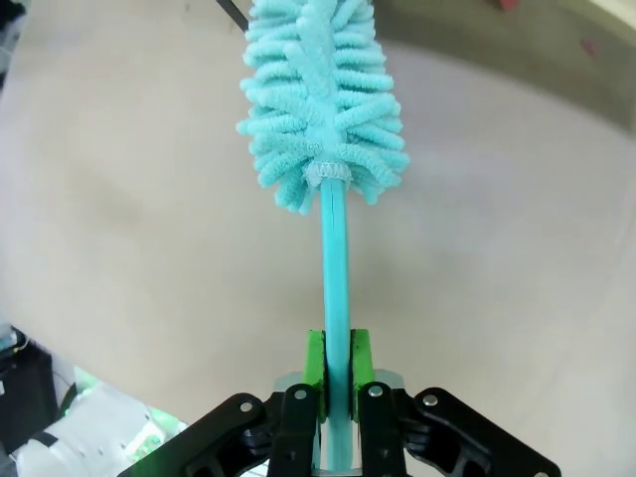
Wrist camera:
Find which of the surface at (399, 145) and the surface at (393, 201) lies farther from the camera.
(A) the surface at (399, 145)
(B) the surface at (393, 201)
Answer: B
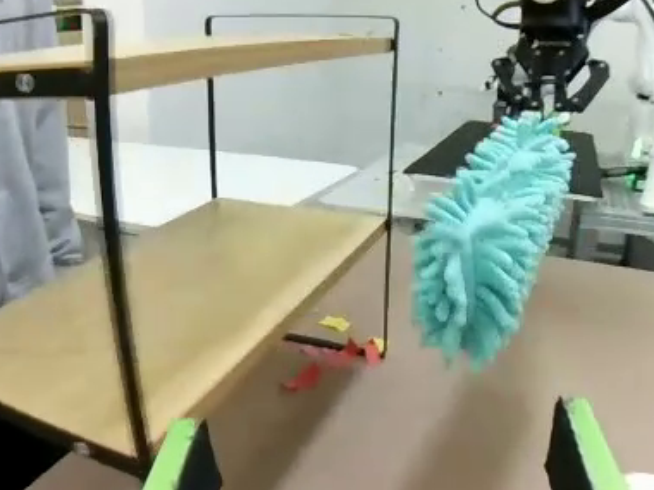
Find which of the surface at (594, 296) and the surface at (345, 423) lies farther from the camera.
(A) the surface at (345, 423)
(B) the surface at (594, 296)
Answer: B
